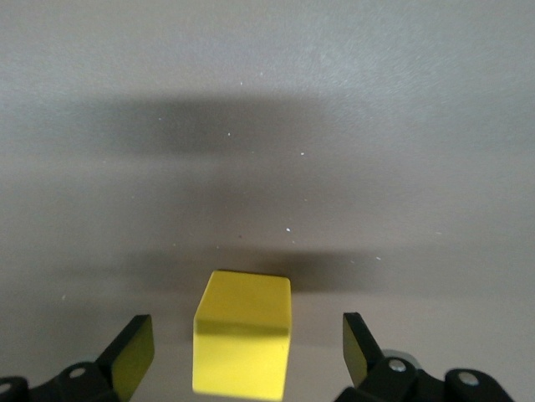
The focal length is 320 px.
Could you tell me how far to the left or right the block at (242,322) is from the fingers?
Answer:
0.2 cm left
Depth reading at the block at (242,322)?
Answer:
15.7 cm
